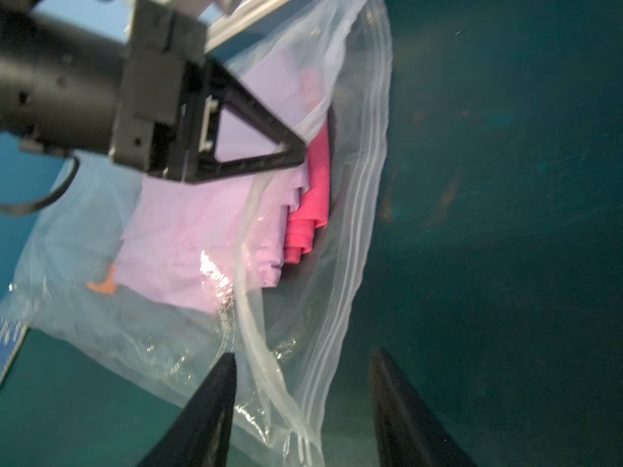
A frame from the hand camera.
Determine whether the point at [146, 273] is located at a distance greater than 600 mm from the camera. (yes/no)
no

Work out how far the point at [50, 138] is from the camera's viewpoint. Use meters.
Roughly 0.119 m from the viewpoint.

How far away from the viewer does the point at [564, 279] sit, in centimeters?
About 17.8 cm.

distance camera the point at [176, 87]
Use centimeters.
Approximately 10.4 cm.

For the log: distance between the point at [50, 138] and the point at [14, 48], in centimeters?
approx 3.6 cm

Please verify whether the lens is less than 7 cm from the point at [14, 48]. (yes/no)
no

